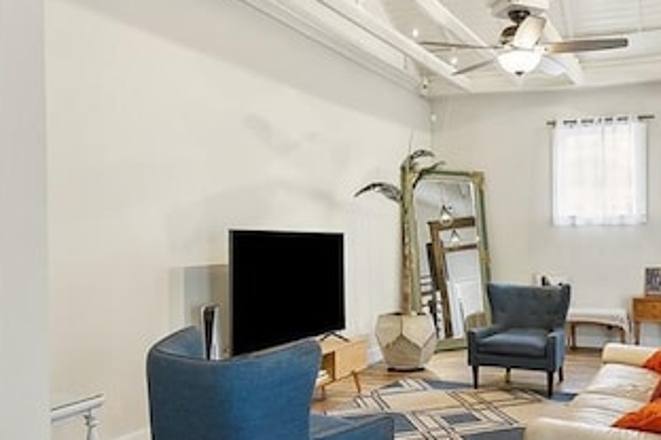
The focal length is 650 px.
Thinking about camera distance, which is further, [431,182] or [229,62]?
[431,182]

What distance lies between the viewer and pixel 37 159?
7.13 feet

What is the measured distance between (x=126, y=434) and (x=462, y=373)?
3.03 m

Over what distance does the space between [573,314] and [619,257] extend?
2.74ft

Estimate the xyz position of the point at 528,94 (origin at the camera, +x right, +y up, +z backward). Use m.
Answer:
(2.31, 1.47, -7.38)

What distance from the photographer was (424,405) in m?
4.76

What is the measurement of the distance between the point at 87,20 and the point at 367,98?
331 centimetres

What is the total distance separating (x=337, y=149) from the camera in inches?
244

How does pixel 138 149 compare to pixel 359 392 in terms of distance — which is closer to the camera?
pixel 138 149

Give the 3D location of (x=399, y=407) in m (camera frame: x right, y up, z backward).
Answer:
(0.52, -1.40, -4.75)

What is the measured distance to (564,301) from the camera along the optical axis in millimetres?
5276

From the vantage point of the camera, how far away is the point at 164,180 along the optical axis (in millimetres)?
4326

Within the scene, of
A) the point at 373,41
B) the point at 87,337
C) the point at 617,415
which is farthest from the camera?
the point at 373,41

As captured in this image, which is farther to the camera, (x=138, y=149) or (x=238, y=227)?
(x=238, y=227)

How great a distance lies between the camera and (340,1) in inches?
205

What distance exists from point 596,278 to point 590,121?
1.77m

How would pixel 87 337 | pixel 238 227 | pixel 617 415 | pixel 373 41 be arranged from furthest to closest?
pixel 373 41
pixel 238 227
pixel 87 337
pixel 617 415

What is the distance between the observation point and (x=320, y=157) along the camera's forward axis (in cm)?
593

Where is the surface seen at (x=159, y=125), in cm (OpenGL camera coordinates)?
(-100, 56, -432)

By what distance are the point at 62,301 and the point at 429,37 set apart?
4951 mm

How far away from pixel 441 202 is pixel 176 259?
3.68 metres

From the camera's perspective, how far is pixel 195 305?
4518mm

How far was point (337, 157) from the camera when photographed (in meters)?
6.19
